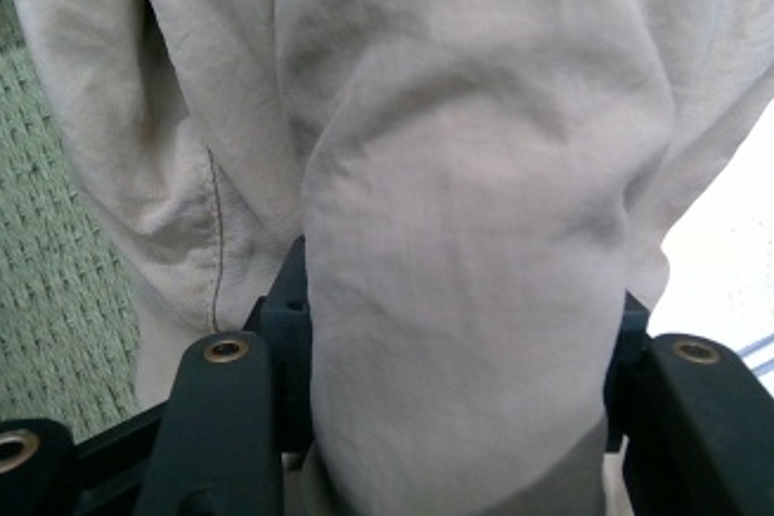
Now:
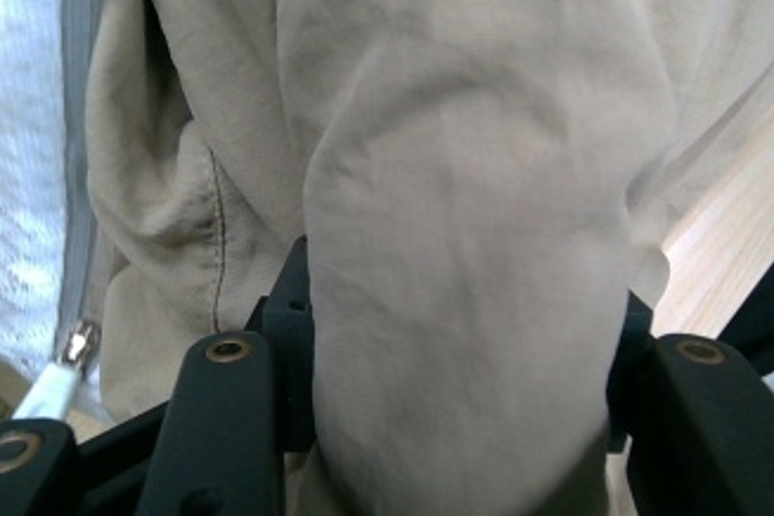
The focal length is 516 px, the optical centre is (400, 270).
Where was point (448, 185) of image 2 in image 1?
moved
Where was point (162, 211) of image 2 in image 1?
moved
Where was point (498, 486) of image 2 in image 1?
moved
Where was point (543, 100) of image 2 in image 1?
moved
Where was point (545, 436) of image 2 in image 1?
moved
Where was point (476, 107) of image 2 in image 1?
moved
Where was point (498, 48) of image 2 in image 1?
moved
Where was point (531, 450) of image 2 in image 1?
moved
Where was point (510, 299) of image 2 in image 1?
moved
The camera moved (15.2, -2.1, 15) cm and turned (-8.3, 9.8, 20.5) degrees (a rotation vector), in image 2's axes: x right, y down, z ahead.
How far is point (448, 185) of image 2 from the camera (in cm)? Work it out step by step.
Same point in image 1: it moved, so can't triangulate
Estimated depth ≈ 6.6 cm
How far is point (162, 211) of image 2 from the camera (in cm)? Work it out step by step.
Same point in image 1: it moved, so can't triangulate
Estimated depth ≈ 11.7 cm
